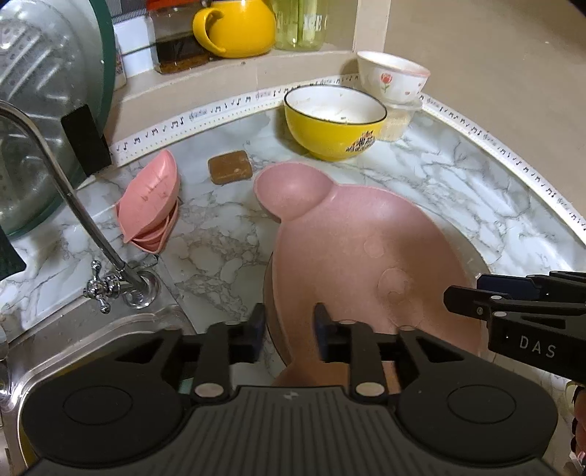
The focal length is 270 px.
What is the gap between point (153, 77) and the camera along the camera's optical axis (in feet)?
0.86

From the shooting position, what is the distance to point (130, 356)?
0.07 m

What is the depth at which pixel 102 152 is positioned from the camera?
21.3 cm

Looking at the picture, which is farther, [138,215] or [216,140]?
[216,140]

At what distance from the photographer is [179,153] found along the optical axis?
0.31 metres

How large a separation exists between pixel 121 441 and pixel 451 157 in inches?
19.32

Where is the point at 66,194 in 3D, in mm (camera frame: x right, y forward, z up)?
(-147, 133, 32)

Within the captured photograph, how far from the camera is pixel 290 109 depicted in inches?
11.45

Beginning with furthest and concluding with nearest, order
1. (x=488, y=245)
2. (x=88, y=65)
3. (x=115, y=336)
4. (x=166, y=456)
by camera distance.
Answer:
(x=488, y=245)
(x=115, y=336)
(x=88, y=65)
(x=166, y=456)

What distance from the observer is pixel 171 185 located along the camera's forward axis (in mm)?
244

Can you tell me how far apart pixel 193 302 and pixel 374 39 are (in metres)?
0.48

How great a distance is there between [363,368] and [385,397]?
0.041 ft

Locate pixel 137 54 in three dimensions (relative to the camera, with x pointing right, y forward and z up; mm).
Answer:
(-206, 260, 253)

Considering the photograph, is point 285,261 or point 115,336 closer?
point 285,261

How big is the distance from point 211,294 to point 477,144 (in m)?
0.42

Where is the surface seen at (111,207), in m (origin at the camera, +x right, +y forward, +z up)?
(-0.220, 0.284, 0.043)

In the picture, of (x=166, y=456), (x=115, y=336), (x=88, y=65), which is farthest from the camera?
(x=115, y=336)

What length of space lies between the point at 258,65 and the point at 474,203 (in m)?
0.35

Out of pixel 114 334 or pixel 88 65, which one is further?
pixel 114 334

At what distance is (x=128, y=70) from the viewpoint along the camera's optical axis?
10.58 inches

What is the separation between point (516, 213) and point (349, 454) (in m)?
0.44

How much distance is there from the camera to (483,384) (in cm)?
5.1

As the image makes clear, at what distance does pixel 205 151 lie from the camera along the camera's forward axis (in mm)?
328
